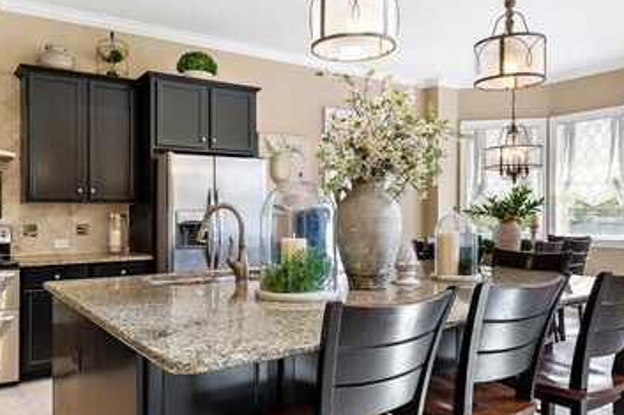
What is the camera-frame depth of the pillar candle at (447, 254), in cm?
251.4
